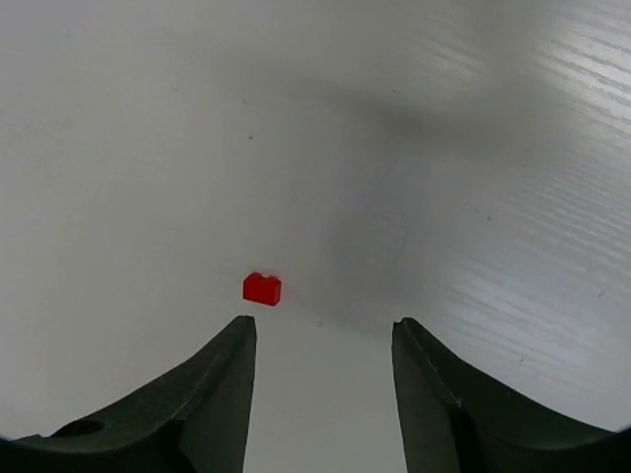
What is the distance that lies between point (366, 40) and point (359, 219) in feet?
0.226

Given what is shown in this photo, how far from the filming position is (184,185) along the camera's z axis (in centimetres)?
23.9

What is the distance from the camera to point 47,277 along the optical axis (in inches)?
11.31

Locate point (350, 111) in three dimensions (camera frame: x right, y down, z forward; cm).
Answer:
(1.3, -4.8, 20.3)

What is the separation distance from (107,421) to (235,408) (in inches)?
1.64

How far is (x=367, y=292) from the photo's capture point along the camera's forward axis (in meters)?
0.228

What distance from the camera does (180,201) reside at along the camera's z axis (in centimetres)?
24.3

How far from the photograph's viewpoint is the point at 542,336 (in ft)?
0.687

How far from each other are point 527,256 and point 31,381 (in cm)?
29.6

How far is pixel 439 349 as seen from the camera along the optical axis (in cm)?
11.4

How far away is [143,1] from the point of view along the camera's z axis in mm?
215

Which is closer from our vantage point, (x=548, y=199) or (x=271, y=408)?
(x=548, y=199)

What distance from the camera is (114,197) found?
254 millimetres

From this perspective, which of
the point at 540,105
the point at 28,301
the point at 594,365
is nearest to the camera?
the point at 540,105

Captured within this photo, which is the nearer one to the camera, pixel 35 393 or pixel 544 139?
pixel 544 139

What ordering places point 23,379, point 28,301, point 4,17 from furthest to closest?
point 23,379
point 28,301
point 4,17

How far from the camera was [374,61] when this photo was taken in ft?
0.638

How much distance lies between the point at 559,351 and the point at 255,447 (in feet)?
0.544

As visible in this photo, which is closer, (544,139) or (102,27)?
(544,139)

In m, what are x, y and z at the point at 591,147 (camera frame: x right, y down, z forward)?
(0.097, -0.031, 0.180)

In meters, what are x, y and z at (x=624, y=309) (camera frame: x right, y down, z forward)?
(0.119, 0.028, 0.195)

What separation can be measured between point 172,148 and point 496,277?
14.9 centimetres

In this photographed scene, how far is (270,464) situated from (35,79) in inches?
8.89
